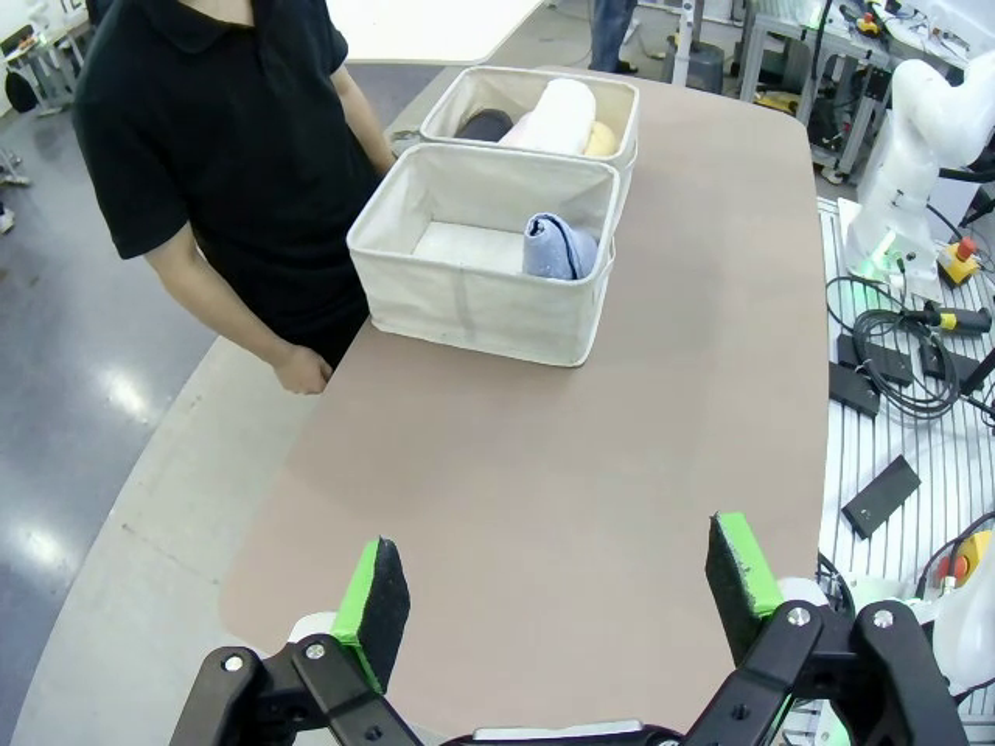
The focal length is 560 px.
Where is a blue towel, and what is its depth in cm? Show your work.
Position in the image: (557, 246)
Opposite edges: (555, 279), (564, 221)
Size in pixels = √((564 − 555)² + (279 − 221)²) = 59 px
True size ≈ 6.1 cm
Distance = focal length × true size ÷ size in pixels = 560 × 6.1 ÷ 59 = 57.9 cm
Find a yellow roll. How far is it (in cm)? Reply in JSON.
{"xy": [602, 140], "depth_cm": 82.3}
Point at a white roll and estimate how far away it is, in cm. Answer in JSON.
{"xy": [554, 117], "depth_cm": 72.7}
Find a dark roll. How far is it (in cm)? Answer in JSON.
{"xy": [485, 125], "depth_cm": 82.9}
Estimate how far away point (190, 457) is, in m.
1.592
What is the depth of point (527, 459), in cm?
60.2
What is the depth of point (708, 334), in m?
0.678
